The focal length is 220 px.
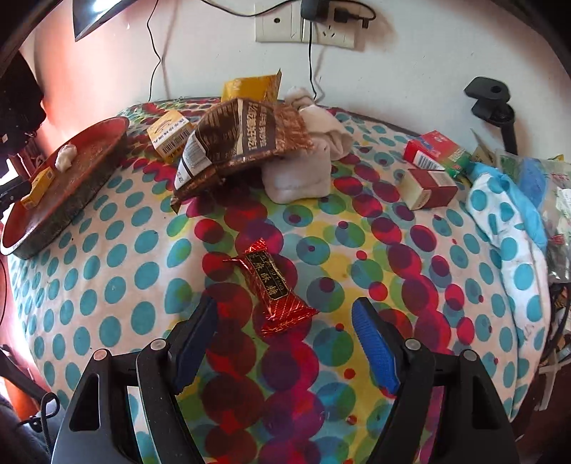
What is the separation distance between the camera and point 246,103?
0.145 m

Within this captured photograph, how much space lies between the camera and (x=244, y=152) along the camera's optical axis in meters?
0.147

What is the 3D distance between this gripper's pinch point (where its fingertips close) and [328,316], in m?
0.028

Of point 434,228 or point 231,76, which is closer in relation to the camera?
point 434,228

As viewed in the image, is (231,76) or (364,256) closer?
(364,256)

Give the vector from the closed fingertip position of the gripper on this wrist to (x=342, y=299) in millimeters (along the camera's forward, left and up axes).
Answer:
(7, -36, -1)

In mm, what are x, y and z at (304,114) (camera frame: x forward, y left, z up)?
(204, -22, 135)

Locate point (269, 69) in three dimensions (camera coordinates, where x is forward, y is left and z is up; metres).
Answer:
(0.306, 0.026, 0.314)

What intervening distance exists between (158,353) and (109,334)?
102 mm

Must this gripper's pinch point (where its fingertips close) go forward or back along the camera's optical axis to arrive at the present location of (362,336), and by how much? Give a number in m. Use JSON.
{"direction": "back", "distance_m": 0.036}

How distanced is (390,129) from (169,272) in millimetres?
355

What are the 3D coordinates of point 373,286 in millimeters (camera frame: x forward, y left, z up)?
(142, -61, -30)

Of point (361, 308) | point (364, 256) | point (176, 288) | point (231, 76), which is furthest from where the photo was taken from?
point (231, 76)

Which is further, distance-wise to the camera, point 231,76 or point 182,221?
point 231,76

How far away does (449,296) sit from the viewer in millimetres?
133

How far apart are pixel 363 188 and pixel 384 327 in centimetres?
15.0

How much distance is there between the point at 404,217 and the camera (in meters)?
0.179

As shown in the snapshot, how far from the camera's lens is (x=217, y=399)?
98mm

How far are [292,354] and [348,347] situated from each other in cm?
3.5

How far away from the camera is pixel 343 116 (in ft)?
0.932

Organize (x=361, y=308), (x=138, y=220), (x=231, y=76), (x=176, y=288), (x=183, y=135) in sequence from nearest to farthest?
(x=361, y=308)
(x=176, y=288)
(x=138, y=220)
(x=183, y=135)
(x=231, y=76)

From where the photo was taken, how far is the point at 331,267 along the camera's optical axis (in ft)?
0.492

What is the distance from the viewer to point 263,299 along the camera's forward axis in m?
0.117

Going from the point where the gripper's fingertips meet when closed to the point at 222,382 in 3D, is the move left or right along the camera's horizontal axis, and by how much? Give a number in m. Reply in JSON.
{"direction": "left", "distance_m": 0.037}

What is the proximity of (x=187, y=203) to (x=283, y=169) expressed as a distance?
0.093 meters

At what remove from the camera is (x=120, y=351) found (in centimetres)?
10.8

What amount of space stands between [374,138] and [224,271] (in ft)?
0.855
